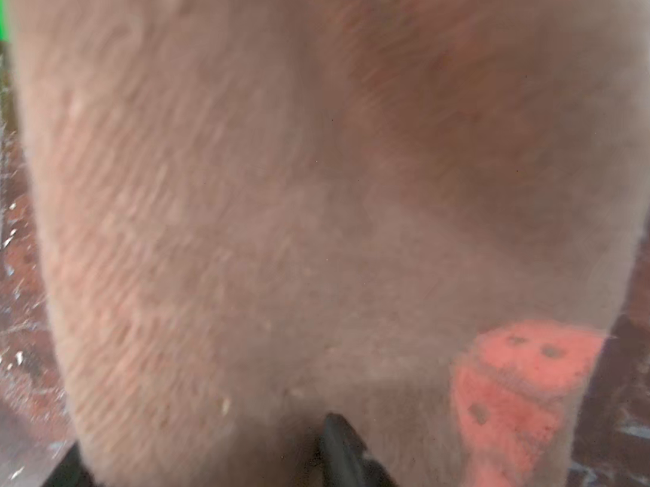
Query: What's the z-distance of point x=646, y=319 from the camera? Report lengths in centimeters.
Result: Approximately 21.5 cm.
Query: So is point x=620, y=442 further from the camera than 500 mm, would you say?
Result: no
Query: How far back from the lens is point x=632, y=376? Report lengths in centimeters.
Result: Approximately 20.6 cm.
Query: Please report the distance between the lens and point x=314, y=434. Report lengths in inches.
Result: Estimated at 3.6 in.
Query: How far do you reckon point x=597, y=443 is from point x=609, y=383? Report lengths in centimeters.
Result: Around 2.3 cm, point to point.
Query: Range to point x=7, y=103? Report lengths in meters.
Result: I'd say 0.214 m.
